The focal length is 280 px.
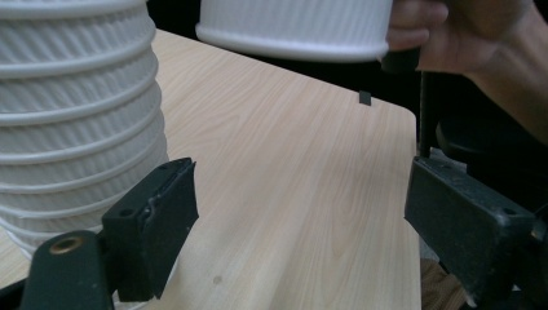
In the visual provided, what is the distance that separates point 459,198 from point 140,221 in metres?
0.078

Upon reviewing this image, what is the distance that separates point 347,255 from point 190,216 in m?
0.190

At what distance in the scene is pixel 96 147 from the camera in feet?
0.330

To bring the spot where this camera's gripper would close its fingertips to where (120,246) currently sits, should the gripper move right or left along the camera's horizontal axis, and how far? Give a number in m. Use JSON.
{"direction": "left", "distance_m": 0.044}

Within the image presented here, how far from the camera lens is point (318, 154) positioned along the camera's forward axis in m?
0.341

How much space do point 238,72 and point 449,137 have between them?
12.87 inches

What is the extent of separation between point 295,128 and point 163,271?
1.039ft

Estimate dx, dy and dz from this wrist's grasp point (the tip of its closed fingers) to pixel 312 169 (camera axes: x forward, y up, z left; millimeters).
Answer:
(205, -9, -33)

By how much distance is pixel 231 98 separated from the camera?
40.8 centimetres

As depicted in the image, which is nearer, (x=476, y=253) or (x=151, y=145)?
(x=476, y=253)

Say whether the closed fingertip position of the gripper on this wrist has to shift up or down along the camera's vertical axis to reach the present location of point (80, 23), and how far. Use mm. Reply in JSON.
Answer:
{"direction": "up", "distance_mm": 45}

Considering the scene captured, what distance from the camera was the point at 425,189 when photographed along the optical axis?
0.274 ft

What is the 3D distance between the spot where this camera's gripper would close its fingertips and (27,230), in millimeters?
115

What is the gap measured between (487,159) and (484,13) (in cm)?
21.6

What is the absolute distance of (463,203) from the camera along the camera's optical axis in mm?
70

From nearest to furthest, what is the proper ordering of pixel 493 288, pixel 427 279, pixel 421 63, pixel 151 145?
pixel 493 288 < pixel 151 145 < pixel 421 63 < pixel 427 279

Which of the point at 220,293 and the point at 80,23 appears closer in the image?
the point at 80,23

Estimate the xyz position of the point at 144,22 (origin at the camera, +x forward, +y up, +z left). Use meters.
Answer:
(0.102, 0.048, 0.047)

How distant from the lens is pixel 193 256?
0.715 feet

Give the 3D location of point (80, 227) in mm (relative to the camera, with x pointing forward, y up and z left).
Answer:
(119, -31, 82)

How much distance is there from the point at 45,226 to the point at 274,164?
0.222 m

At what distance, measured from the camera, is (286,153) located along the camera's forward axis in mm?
334

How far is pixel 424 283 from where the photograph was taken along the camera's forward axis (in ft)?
0.852

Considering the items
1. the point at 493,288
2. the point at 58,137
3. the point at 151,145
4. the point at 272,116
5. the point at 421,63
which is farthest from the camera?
the point at 272,116

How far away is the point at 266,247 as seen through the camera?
0.235 metres

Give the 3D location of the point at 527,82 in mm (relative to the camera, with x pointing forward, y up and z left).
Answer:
(214, 56, -195)

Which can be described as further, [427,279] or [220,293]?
[427,279]
